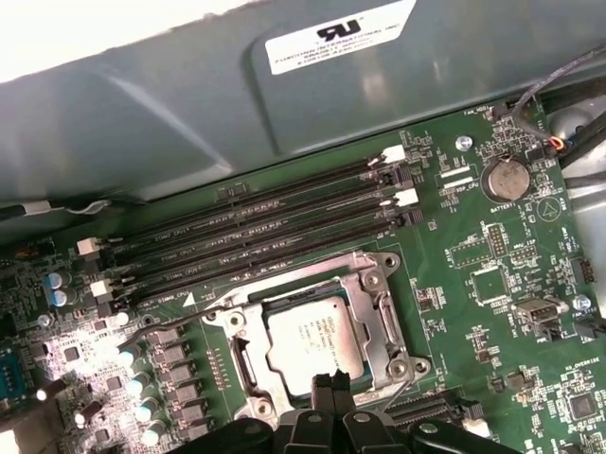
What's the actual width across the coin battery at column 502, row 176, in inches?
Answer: Just about 0.9 in.
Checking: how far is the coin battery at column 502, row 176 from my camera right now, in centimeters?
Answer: I'd say 18.1 cm.
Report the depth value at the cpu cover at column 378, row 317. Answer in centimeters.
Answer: Approximately 18.2 cm.
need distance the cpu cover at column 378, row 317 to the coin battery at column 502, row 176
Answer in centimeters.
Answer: Just about 9.1 cm.
